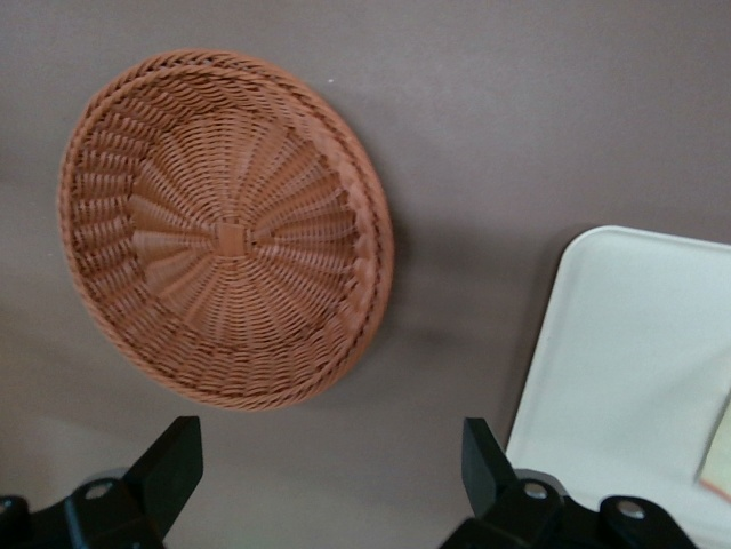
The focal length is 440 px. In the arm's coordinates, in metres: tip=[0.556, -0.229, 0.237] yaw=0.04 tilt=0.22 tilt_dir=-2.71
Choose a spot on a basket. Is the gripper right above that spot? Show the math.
Basket: at (223, 228)
Going straight down, the gripper lands at: (407, 274)
Error right in the picture ≈ -0.164 m
Error up in the picture ≈ 0.041 m
Picture right, in the arm's axes = (cos(yaw), sin(yaw)) = (cos(0.04), sin(0.04)) = (0.999, 0.040)
Picture up, in the arm's axes = (-sin(yaw), cos(yaw)) = (-0.040, 0.999)
Move = error right × picture right + error up × picture up = -0.164 × (0.999, 0.040) + 0.041 × (-0.040, 0.999) = (-0.165, 0.034) m
New position = tip + move = (0.556, -0.229) + (-0.165, 0.034) = (0.391, -0.195) m
Length of the move = √((-0.165)² + 0.034²) = 0.168 m
Lined up (within 0.02 m)? 0.168 ≥ 0.02, so no
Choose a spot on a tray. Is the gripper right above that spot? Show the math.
Tray: at (640, 355)
Going straight down, the gripper lands at: (407, 274)
Error right in the picture ≈ 0.195 m
Error up in the picture ≈ -0.061 m
Picture right, in the arm's axes = (cos(yaw), sin(yaw)) = (cos(0.04), sin(0.04)) = (0.999, 0.040)
Picture up, in the arm's axes = (-sin(yaw), cos(yaw)) = (-0.040, 0.999)
Move = error right × picture right + error up × picture up = 0.195 × (0.999, 0.040) + (-0.061) × (-0.040, 0.999) = (0.197, -0.053) m
New position = tip + move = (0.556, -0.229) + (0.197, -0.053) = (0.753, -0.282) m
Length of the move = √(0.197² + (-0.053)²) = 0.204 m
Lined up (within 0.02 m)? 0.204 ≥ 0.02, so no
